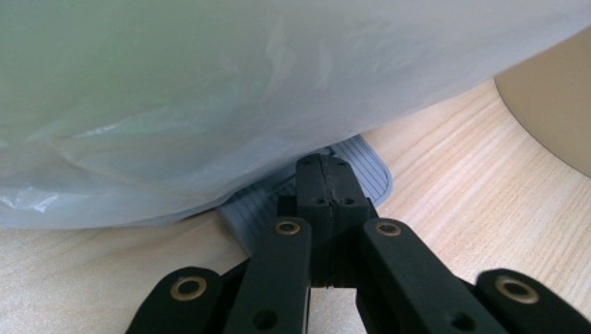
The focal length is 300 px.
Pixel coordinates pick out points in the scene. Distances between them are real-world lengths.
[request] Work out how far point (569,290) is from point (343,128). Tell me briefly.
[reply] About 12.9 cm apart.
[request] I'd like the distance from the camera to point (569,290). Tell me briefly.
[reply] Estimated at 12.5 cm.
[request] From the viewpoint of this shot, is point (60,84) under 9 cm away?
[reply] Yes.
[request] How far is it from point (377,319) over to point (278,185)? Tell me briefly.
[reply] Straight line: 5.1 cm.
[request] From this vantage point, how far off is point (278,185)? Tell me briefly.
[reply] Maybe 10.2 cm.
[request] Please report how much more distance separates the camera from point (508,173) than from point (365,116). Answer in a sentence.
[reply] My estimate is 8.3 cm.
